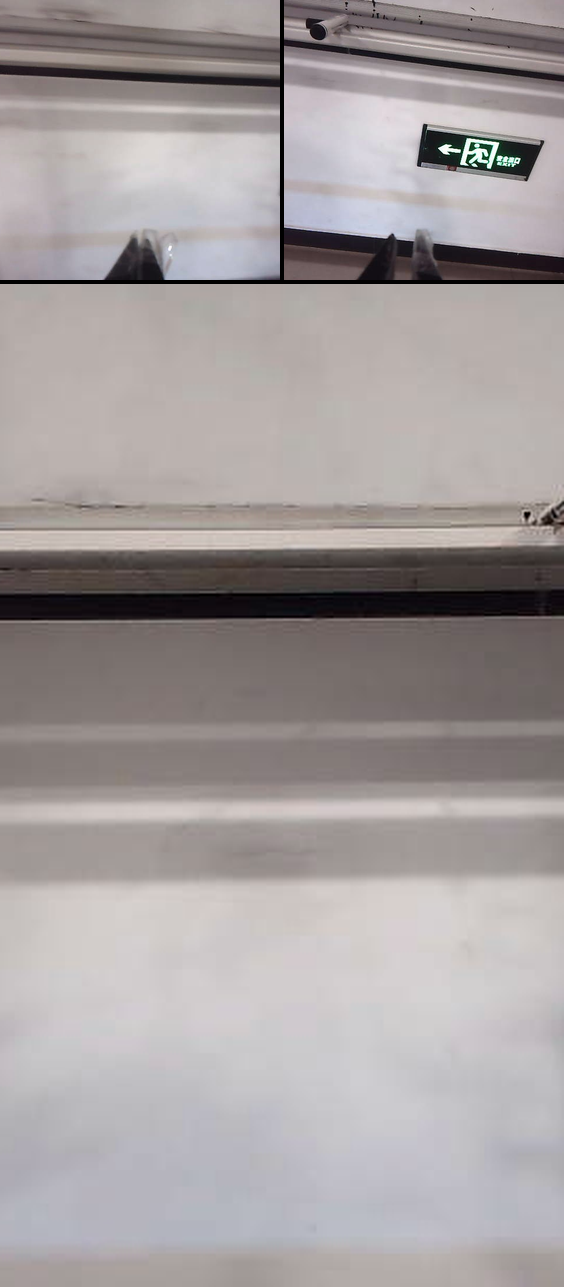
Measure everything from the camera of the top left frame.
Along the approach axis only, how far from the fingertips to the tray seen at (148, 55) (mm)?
296 millimeters.

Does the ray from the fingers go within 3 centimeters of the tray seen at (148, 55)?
Yes.

